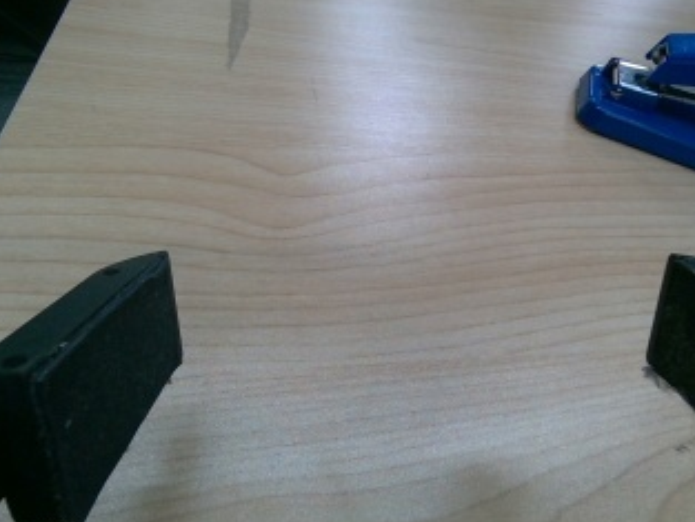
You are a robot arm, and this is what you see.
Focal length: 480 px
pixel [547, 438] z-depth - 11.7 centimeters
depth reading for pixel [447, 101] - 21.0 centimeters
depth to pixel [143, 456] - 10.2 centimeters
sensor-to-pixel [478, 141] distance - 19.4 centimeters
